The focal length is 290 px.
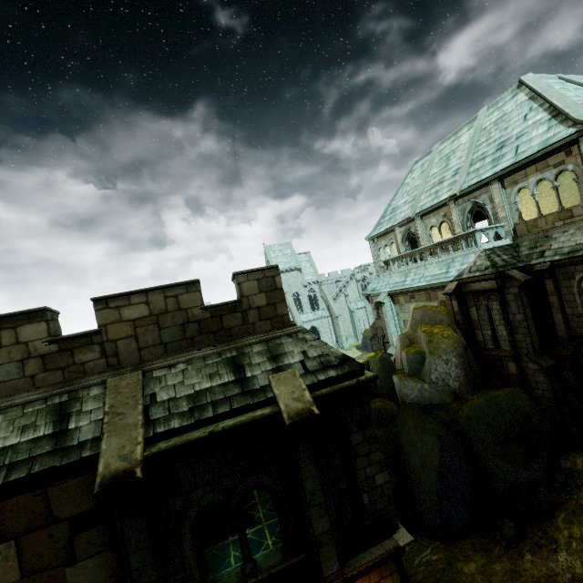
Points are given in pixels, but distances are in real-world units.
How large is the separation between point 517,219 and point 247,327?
1703 cm

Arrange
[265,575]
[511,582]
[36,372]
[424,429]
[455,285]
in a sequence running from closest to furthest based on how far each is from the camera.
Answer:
[265,575] → [36,372] → [511,582] → [424,429] → [455,285]

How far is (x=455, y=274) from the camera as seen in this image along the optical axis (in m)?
17.2

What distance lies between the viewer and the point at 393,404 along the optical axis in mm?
18156

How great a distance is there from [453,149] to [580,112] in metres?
9.47

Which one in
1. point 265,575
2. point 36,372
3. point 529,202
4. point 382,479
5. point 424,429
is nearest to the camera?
point 265,575

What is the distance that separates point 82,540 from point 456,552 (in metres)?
13.7

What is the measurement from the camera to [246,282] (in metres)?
8.61

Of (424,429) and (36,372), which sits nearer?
(36,372)

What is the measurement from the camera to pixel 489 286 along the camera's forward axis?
1530 cm

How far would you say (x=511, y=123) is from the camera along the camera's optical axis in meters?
17.7

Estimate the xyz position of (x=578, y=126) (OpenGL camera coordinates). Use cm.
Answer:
(1307, 752, -1326)

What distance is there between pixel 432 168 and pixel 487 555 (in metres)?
24.5

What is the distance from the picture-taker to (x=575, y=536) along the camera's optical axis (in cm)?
1040

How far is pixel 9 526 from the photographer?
557 cm

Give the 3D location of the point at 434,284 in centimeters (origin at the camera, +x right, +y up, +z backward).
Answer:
(911, 44, -1862)

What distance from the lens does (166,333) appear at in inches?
310

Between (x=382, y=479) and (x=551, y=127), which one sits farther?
(x=551, y=127)

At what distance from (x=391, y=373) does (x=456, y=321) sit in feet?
17.4

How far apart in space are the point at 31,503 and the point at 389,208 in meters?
30.3

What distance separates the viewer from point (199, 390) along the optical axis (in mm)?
7258

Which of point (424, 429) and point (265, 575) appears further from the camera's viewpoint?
point (424, 429)

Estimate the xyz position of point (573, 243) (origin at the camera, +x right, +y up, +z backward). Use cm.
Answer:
(1328, 225, -1373)
